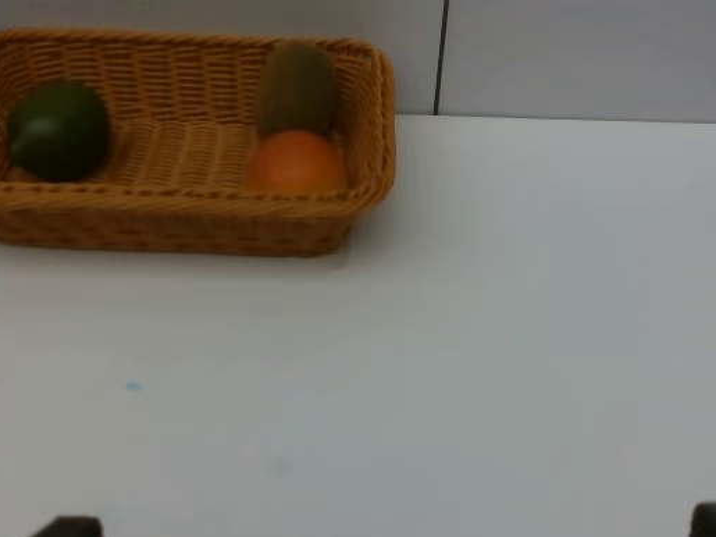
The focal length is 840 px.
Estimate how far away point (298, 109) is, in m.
0.599
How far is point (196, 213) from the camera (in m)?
0.510
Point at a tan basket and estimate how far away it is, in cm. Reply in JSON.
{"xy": [168, 191], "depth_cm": 51.8}
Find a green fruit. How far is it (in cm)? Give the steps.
Position in the image: (57, 128)
Endpoints: (9, 131), (110, 131)
Apparent size = 110 − 9 = 101 px
Physical size ≈ 6.6 cm
Depth = focal length × physical size ÷ apparent size = 840 × 6.6 ÷ 101 = 54.9 cm
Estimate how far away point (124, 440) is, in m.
0.458
